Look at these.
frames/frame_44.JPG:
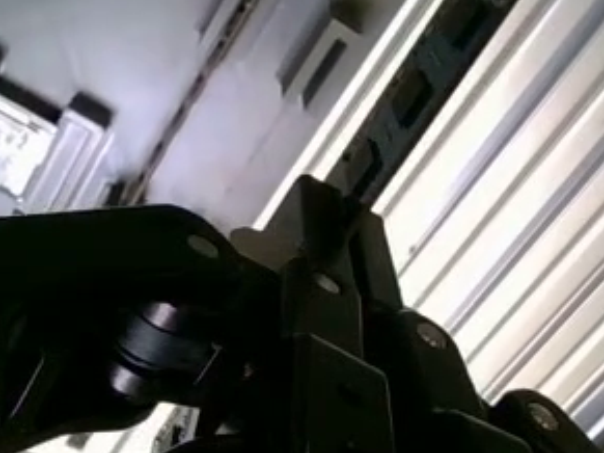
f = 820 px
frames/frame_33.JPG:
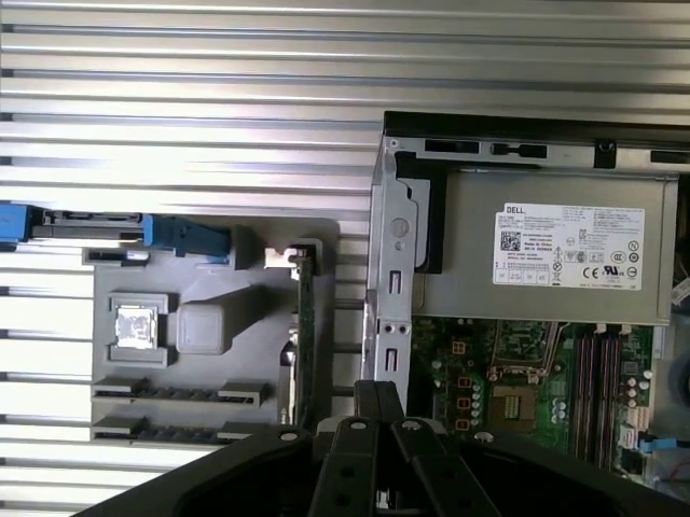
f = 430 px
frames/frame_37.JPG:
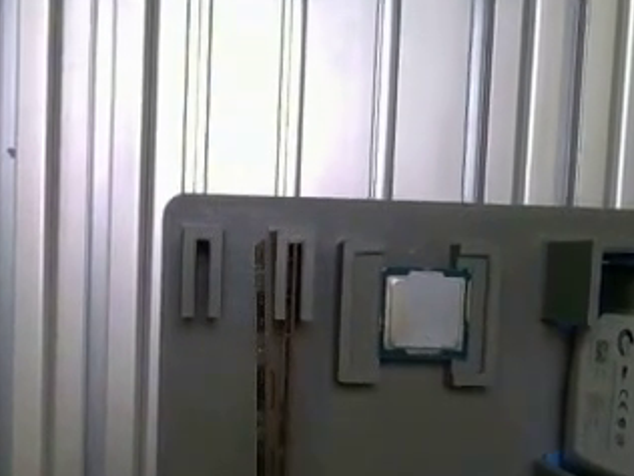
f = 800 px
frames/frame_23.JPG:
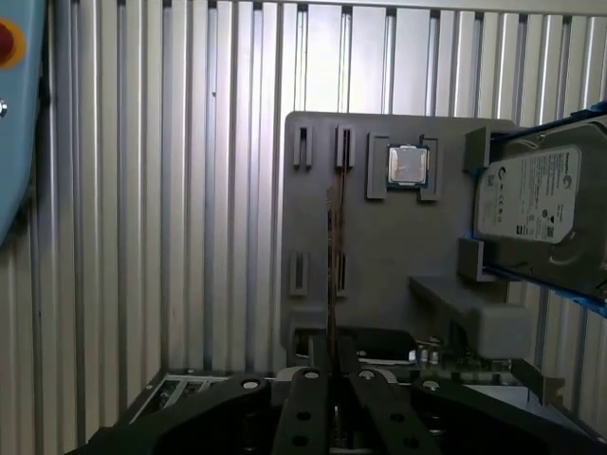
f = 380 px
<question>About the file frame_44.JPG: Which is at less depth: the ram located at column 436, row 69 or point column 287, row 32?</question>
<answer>The ram located at column 436, row 69</answer>
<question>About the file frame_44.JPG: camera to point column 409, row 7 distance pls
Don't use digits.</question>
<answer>Three hundred seventeen millimetres</answer>
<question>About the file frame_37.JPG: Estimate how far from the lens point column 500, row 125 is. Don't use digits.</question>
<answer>Three hundred fifty-one millimetres</answer>
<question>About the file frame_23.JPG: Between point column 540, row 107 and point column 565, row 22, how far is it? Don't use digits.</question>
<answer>Eighty-one millimetres</answer>
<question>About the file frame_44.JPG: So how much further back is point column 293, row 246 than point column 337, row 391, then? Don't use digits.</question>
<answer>Forty-two millimetres</answer>
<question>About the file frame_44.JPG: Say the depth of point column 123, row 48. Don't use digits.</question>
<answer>Three hundred fifteen millimetres</answer>
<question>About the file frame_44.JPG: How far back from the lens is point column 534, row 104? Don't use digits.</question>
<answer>Three hundred thirty-five millimetres</answer>
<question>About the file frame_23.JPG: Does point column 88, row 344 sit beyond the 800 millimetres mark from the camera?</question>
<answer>No</answer>
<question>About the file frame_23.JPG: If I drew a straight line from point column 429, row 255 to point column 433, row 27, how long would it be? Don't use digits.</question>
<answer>Two hundred three millimetres</answer>
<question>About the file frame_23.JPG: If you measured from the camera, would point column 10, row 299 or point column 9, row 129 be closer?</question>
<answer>Point column 9, row 129</answer>
